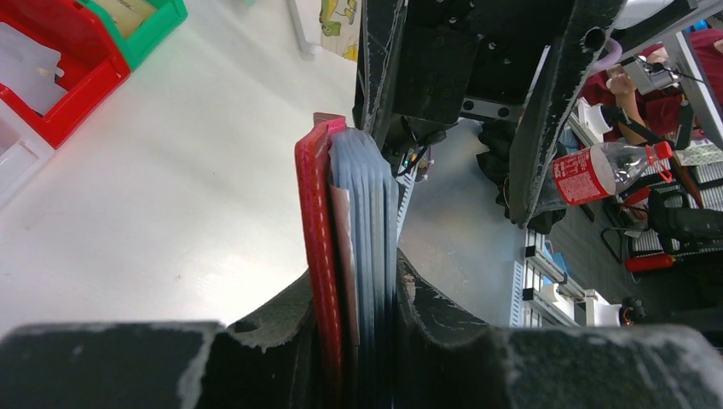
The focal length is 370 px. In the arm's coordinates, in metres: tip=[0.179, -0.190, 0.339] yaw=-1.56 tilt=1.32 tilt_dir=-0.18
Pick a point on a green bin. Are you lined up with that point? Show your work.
Green bin: pixel (136, 47)
Spot straight below the gripper: (184, 313)
Offset right in the image ≈ -0.104 m
Offset up in the image ≈ 0.281 m
Image right, in the arm's axes = (cos(yaw), sin(yaw)) = (cos(-1.56), sin(-1.56)) = (0.011, -1.000)
Image up, in the arm's axes = (-sin(yaw), cos(yaw)) = (1.000, 0.011)
Move = offset right · image right + offset up · image up = -0.104 · (0.011, -1.000) + 0.281 · (1.000, 0.011) = (0.280, 0.107) m
Target = tip + move = (0.179, -0.190) + (0.280, 0.107) = (0.459, -0.083) m
Length of the move = √(0.280² + 0.107²) = 0.300 m
Lined up (within 0.02 m)? 0.300 ≥ 0.02, so no
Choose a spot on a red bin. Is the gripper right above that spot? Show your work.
Red bin: pixel (56, 21)
Spot straight below the gripper: (184, 313)
Offset right in the image ≈ -0.170 m
Offset up in the image ≈ 0.267 m
Image right, in the arm's axes = (cos(yaw), sin(yaw)) = (cos(-1.56), sin(-1.56)) = (0.011, -1.000)
Image up, in the arm's axes = (-sin(yaw), cos(yaw)) = (1.000, 0.011)
Move = offset right · image right + offset up · image up = -0.170 · (0.011, -1.000) + 0.267 · (1.000, 0.011) = (0.265, 0.173) m
Target = tip + move = (0.179, -0.190) + (0.265, 0.173) = (0.444, -0.017) m
Length of the move = √(0.265² + 0.173²) = 0.316 m
Lined up (within 0.02 m)? 0.316 ≥ 0.02, so no
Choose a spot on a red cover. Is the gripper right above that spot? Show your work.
Red cover: pixel (312, 146)
Spot straight below the gripper: (184, 313)
Offset right in the image ≈ -0.053 m, ignoring height (the point only appears right of the landing spot because of the viewpoint)
Offset up in the image ≈ 0.005 m
Image right, in the arm's axes = (cos(yaw), sin(yaw)) = (cos(-1.56), sin(-1.56)) = (0.011, -1.000)
Image up, in the arm's axes = (-sin(yaw), cos(yaw)) = (1.000, 0.011)
Move = offset right · image right + offset up · image up = -0.053 · (0.011, -1.000) + 0.005 · (1.000, 0.011) = (0.004, 0.053) m
Target = tip + move = (0.179, -0.190) + (0.004, 0.053) = (0.183, -0.137) m
Length of the move = √(0.004² + 0.053²) = 0.053 m
Lined up (within 0.02 m)? 0.053 ≥ 0.02, so no
